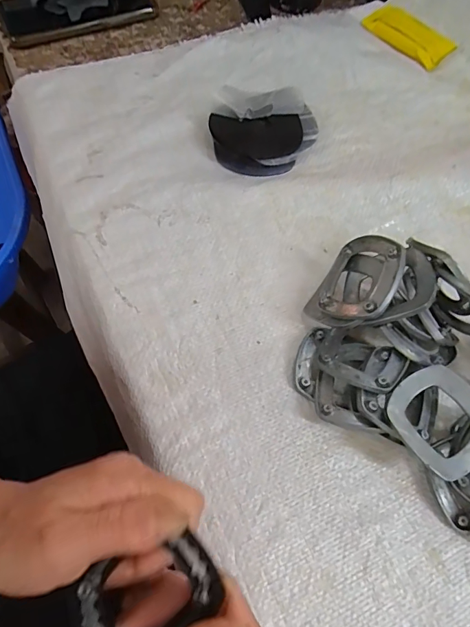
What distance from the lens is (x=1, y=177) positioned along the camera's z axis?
661 mm

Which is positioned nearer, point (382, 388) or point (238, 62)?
point (382, 388)

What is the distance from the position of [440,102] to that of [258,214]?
0.247m

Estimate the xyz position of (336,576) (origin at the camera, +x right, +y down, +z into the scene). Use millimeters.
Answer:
(60, 155, 242)

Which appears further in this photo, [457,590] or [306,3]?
[306,3]

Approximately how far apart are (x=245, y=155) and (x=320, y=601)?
1.119 ft

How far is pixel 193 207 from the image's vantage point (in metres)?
0.356

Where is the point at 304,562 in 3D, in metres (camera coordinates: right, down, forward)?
(0.041, 0.149, 0.244)

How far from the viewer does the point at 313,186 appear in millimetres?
369

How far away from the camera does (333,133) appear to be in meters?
0.408

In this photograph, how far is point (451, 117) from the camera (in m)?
0.424

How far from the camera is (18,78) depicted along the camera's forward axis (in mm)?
412

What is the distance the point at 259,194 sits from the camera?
36.3cm

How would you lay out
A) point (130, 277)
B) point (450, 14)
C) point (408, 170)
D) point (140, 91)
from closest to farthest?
point (130, 277)
point (408, 170)
point (140, 91)
point (450, 14)

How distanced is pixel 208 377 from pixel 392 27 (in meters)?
0.465

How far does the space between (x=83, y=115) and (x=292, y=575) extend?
419mm

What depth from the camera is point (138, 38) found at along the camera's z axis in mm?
460

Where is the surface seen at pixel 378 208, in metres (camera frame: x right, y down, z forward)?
(0.124, -0.090, 0.357)

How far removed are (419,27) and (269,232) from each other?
1.099 feet

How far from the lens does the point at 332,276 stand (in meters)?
0.310

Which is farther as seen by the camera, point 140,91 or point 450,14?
point 450,14

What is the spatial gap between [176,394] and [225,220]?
0.511 ft

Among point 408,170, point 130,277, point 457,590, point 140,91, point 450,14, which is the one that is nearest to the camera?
point 457,590
